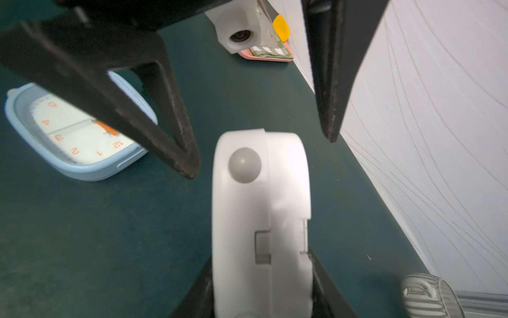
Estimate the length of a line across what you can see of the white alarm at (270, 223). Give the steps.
True size ≈ 3.8 cm
Edge pixels: (211, 223), (307, 223)
Size in the image = 307 - 211 = 96 px
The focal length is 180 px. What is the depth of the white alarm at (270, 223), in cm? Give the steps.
Distance = focal length · true size / size in the image = 180 · 3.8 / 96 = 7.1 cm
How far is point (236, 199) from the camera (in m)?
0.071
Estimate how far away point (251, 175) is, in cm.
7.2
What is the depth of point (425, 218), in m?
0.504
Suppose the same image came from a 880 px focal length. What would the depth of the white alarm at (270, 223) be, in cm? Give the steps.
Distance = focal length · true size / size in the image = 880 · 3.8 / 96 = 34.8 cm
